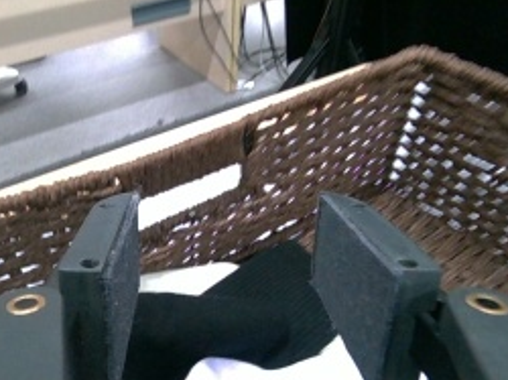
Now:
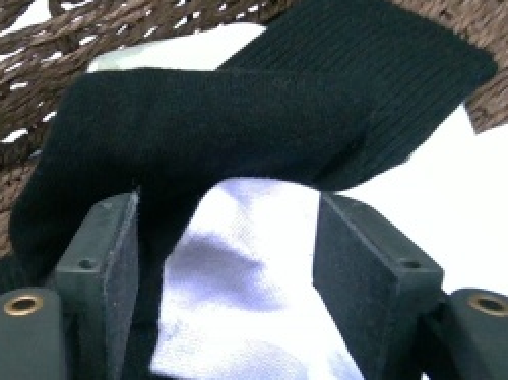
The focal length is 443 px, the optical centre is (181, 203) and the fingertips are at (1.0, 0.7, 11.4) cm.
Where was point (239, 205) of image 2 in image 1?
[214, 374]
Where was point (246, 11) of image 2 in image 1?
[228, 253]
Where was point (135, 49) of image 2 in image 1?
[158, 274]
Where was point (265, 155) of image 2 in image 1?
[229, 344]
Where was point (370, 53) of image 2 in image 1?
[296, 289]
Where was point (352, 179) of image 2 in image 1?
[283, 362]
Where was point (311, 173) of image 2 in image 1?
[257, 358]
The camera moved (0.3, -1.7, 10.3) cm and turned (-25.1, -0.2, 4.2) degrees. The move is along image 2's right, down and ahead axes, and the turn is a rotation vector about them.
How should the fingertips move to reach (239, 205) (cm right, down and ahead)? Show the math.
Same point in image 1: (214, 374)
Lens distortion: small, but the point shifts too little to triangulate reliably
Depth by eye ~ 12.6 cm
Right of the camera = (x - centre x) * depth / focal length = (239 - 181) * 12.6 / 443 = 1.6 cm
Down from the camera = (y - centre y) * depth / focal length = (205 - 203) * 12.6 / 443 = 0.1 cm
From the fingertips = (right, down, depth) - fingertips = (1.6, 0.1, 12.6) - (1.0, 0.7, 11.4) = (0.6, -0.6, 1.2) cm
Would closing now pinch that exact spot? maybe
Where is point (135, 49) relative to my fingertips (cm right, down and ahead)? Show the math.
Same point in image 1: (158, 274)
Lens distortion: small, but the point shifts too little to triangulate reliably
Depth by eye ~ 16.8 cm
Right of the camera = (x - centre x) * depth / focal length = (135 - 181) * 16.8 / 443 = -1.7 cm
Down from the camera = (y - centre y) * depth / focal length = (49 - 203) * 16.8 / 443 = -5.8 cm
From the fingertips = (right, down, depth) - fingertips = (-1.7, -5.8, 16.8) - (1.0, 0.7, 11.4) = (-2.7, -6.5, 5.4) cm
Would closing now pinch that exact spot? no
